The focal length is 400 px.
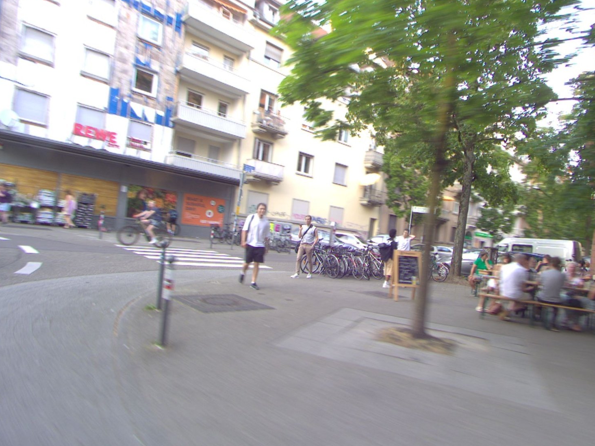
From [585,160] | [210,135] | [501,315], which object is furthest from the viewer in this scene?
[210,135]

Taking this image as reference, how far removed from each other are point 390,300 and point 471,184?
9112mm

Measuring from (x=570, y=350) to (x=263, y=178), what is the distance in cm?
2259

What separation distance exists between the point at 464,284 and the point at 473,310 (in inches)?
271

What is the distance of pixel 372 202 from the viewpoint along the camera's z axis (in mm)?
34539

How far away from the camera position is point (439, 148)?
5142 mm

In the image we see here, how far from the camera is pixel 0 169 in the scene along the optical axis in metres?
18.8

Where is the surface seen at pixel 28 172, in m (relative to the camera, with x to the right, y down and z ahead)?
(-12.24, -2.19, 19.42)

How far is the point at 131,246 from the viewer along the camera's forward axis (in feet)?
50.0

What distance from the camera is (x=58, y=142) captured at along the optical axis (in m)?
18.3

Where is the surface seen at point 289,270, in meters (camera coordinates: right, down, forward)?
(-0.25, 1.62, 14.29)

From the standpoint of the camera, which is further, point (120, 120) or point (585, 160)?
point (120, 120)

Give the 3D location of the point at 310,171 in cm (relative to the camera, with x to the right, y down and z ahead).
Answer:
(107, -382, 3119)

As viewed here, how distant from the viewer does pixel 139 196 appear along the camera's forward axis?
891 inches

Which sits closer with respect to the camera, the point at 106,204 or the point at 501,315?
the point at 501,315

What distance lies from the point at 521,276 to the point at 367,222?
28.6 metres

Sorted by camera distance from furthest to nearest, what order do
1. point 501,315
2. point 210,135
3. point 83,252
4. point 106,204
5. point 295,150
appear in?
point 295,150
point 210,135
point 106,204
point 83,252
point 501,315

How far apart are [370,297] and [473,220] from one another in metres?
43.8

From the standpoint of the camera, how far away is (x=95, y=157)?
64.3 feet

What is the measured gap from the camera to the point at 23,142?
17.8 metres

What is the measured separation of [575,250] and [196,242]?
1973 cm

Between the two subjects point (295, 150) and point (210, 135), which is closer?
point (210, 135)

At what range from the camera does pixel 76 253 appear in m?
11.6
